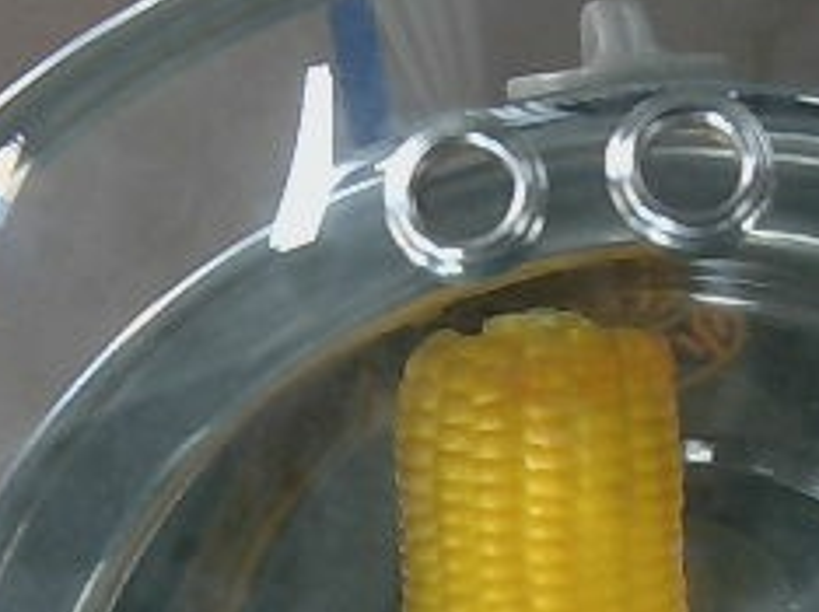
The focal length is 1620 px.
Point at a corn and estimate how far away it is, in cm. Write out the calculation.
Position in the image: (544, 568)
Opposite edges: (402, 582), (682, 568)
Size in the image = sqrt((682 - 402)^2 + (582 - 568)^2) = 280 px
Actual size ≈ 4.4 cm
Distance from the camera = focal length * actual size / size in the image = 1620 * 4.4 / 280 = 25.5 cm
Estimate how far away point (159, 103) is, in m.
0.204
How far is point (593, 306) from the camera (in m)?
0.247
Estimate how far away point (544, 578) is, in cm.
24.6
